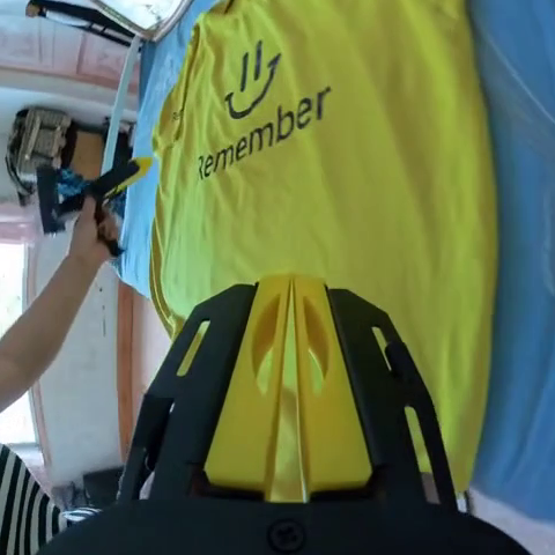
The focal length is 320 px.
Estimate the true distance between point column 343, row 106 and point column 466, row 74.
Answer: The direct distance between point column 343, row 106 and point column 466, row 74 works out to 14.4 cm.
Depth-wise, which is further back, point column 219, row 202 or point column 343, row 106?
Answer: Of the pair point column 219, row 202 and point column 343, row 106, the one farther out is point column 219, row 202.
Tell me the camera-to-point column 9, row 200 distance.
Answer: Measured from the camera, point column 9, row 200 is 266.1 cm away.
